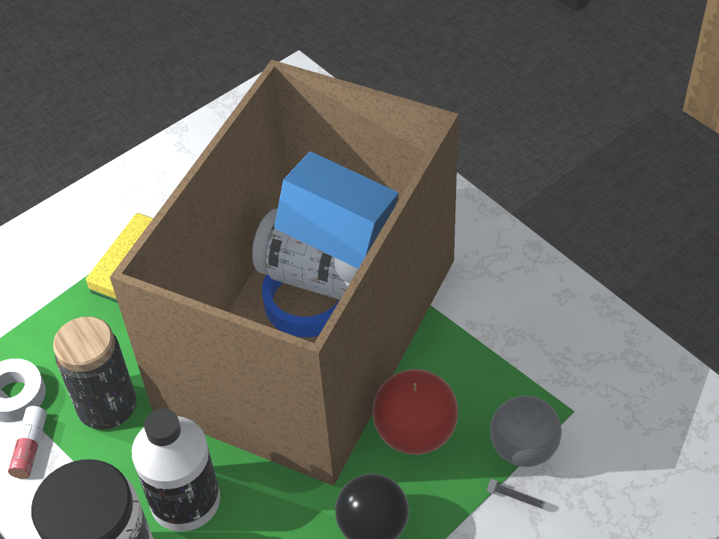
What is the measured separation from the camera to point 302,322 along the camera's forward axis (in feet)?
4.12

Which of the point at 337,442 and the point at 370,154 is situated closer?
the point at 337,442

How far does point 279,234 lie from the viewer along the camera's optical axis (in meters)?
1.24

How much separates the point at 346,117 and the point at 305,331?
0.22 meters

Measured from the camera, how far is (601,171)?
2.28 m

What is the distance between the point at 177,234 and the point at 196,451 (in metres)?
0.20

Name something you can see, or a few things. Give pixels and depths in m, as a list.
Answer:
- box (333, 208): 1.115 m
- ball (526, 431): 1.126 m

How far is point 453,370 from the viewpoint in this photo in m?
1.25

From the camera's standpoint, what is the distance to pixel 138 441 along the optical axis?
108.7 centimetres

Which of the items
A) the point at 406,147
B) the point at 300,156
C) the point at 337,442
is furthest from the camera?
the point at 300,156

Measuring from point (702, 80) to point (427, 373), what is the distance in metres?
1.33

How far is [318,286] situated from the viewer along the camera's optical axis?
123.4 centimetres

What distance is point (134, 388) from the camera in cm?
124.7

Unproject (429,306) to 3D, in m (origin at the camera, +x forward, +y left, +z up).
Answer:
(1.297, -0.074, -0.039)

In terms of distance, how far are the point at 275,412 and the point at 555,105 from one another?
1433mm

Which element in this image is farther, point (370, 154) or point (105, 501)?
point (370, 154)

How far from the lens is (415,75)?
2.46 meters

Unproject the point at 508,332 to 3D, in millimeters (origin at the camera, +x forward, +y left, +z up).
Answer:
(1273, -155, -65)
